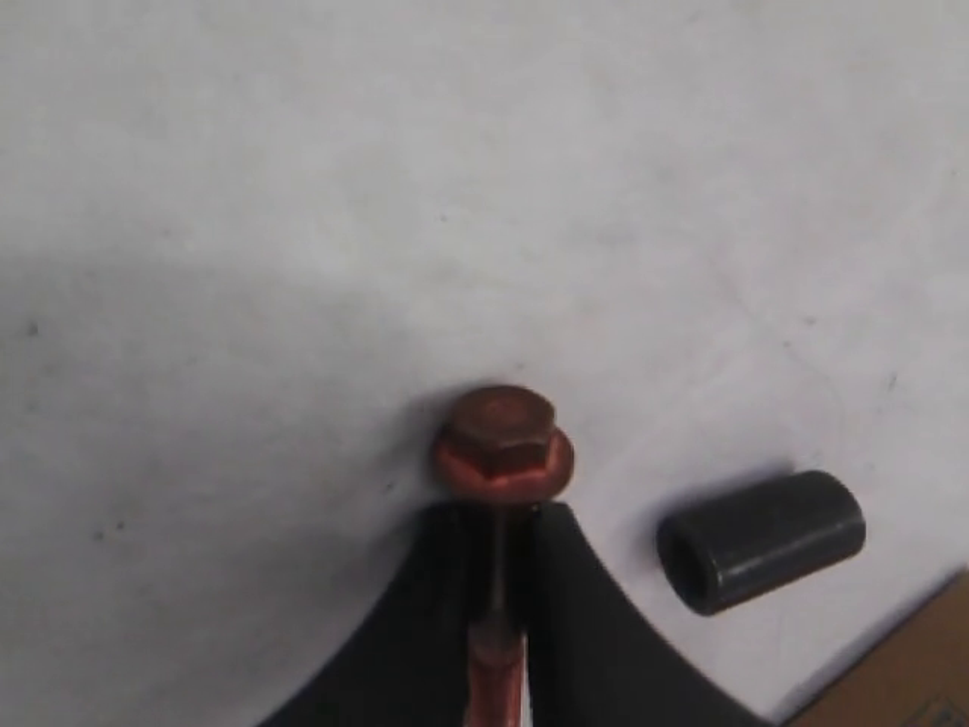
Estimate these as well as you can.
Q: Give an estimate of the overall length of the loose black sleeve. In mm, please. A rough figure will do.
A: 40 mm.
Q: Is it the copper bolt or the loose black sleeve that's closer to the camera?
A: The copper bolt.
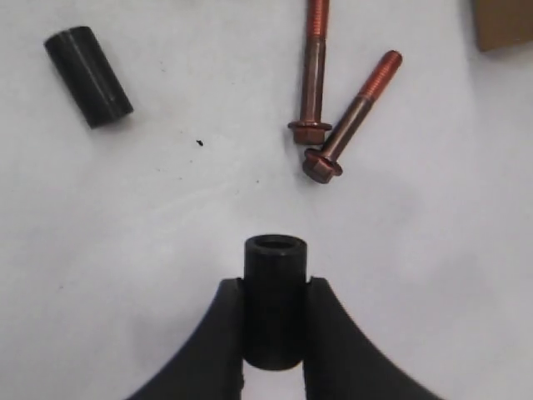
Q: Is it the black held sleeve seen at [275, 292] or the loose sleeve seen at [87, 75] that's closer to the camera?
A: The black held sleeve.
